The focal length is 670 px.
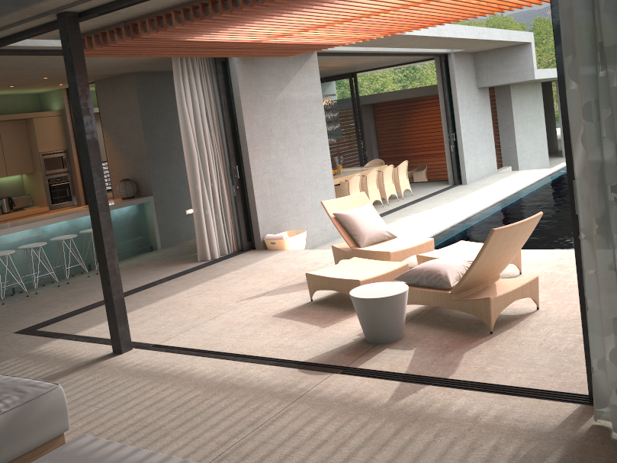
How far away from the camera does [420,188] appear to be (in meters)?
17.0

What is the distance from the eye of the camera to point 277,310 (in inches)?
264

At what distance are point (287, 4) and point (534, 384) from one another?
349cm

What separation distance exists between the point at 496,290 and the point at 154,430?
2.89m

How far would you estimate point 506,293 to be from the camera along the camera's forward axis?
533 cm

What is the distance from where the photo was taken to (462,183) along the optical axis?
662 inches

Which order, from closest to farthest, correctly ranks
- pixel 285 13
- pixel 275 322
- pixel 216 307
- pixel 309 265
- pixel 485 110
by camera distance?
pixel 285 13 < pixel 275 322 < pixel 216 307 < pixel 309 265 < pixel 485 110

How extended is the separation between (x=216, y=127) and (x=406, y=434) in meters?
6.81

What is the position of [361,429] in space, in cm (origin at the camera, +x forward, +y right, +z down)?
(396, 30, 113)

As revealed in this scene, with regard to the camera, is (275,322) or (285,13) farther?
(275,322)

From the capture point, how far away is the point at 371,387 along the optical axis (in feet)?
14.8

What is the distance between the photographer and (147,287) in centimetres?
848

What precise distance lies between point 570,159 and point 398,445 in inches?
71.4

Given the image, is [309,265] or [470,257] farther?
[309,265]

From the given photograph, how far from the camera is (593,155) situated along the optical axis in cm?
325

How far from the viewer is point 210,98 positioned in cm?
975

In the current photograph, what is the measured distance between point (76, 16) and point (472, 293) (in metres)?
4.04

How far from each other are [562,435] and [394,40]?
897cm

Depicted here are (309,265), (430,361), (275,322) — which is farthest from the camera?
(309,265)

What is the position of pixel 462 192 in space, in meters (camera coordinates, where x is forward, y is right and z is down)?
(15.46, 3.53, -0.90)

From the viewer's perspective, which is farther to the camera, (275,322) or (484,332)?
(275,322)

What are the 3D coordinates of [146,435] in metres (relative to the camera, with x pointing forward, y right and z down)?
(4.25, -1.00, 1.26)

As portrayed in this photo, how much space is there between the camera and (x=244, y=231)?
10.0m
